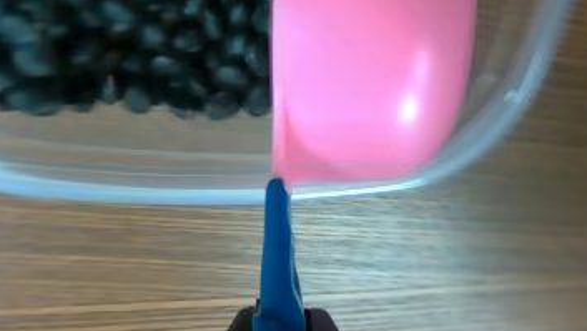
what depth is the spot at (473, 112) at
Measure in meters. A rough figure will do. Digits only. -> 0.14
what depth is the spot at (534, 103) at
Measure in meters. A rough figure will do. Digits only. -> 0.24
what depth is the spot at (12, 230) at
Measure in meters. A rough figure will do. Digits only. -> 0.20
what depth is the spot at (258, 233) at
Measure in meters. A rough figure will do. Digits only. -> 0.23
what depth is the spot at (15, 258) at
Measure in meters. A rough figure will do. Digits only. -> 0.21
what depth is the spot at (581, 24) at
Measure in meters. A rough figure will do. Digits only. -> 0.22
